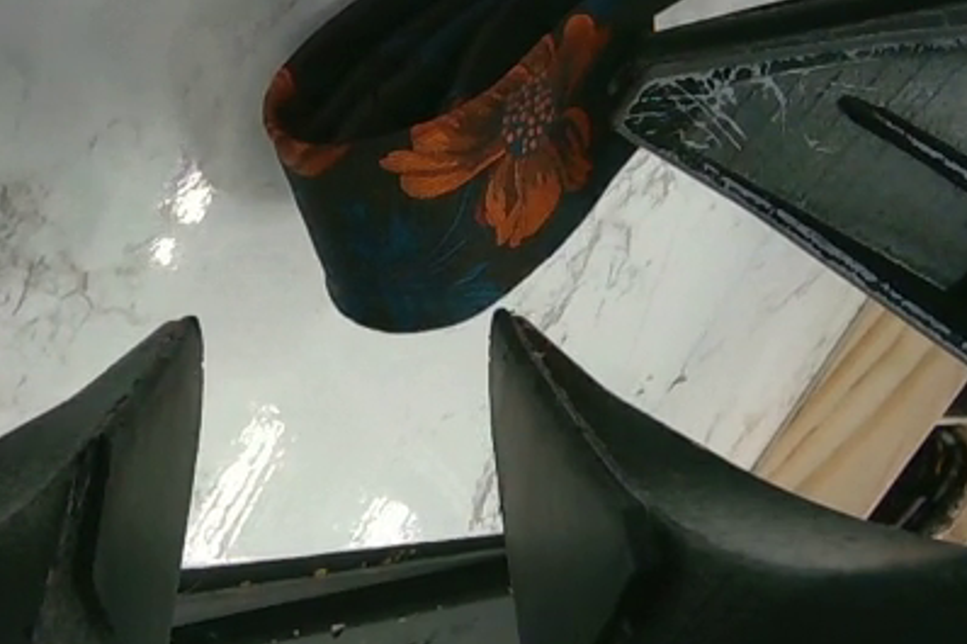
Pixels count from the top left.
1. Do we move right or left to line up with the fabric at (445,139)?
right
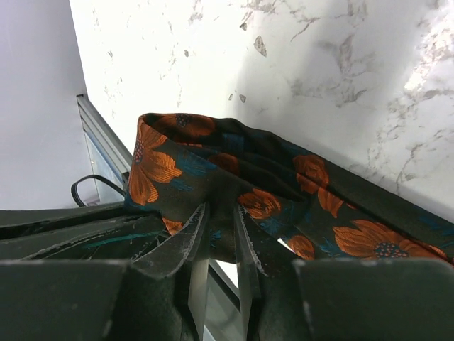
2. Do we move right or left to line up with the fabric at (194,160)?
left
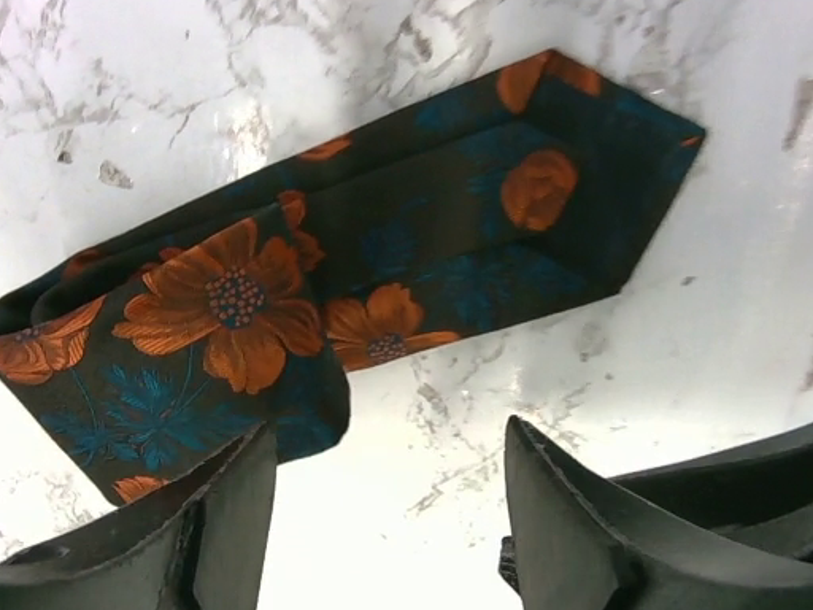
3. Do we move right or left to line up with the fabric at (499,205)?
right
